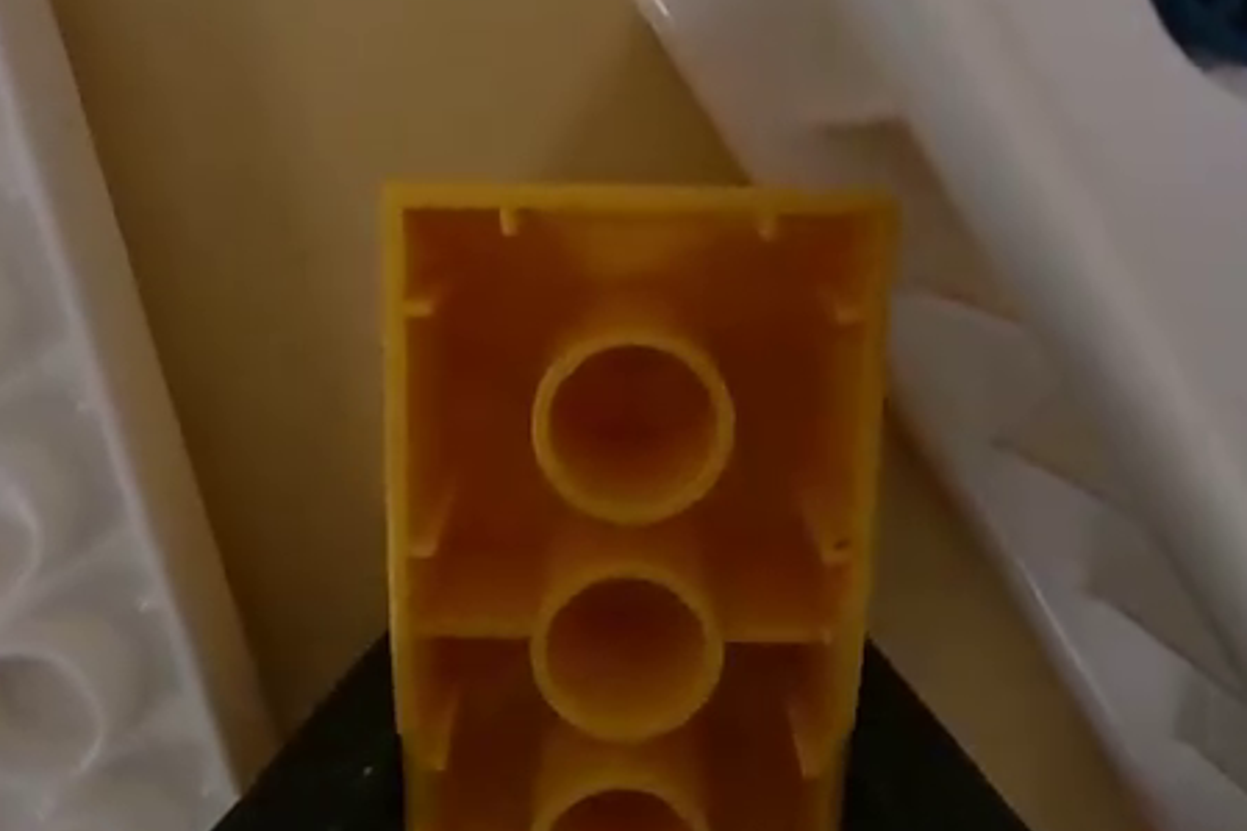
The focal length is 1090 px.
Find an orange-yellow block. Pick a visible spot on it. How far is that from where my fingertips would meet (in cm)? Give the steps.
Where the fingertips would meet: pixel (609, 693), depth ~ 9.5 cm
Orange-yellow block: pixel (640, 373), depth ~ 8.1 cm
Forward = object depth - fingertip depth = 8.1 - 9.5 = -1.4 cm
Right of the fingertips ~ 0.2 cm
Down from the fingertips ~ -2.9 cm
Straight-line distance = sqrt(forward**2 + right**2 + down**2) = sqrt((-1.4)**2 + 0.2**2 + (-2.9)**2) = 3.2 cm
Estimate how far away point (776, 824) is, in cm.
8.2
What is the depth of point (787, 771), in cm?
8.1
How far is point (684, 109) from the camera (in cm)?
9.1
